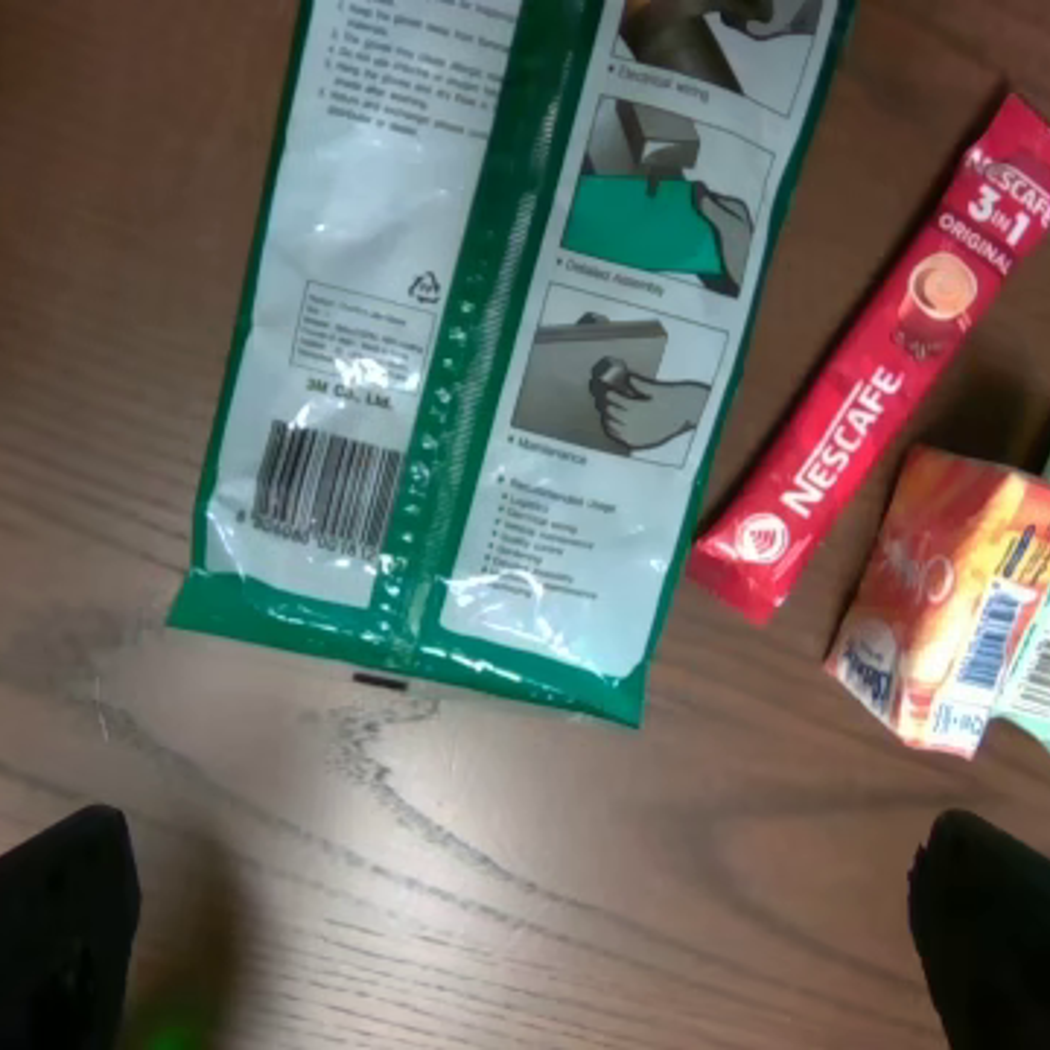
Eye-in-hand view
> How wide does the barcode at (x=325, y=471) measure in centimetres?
3.7 cm
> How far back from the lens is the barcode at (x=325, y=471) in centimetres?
25.5 cm
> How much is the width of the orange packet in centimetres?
4.6 cm
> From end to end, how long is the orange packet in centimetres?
7.2 cm
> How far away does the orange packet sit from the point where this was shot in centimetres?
23.2 cm
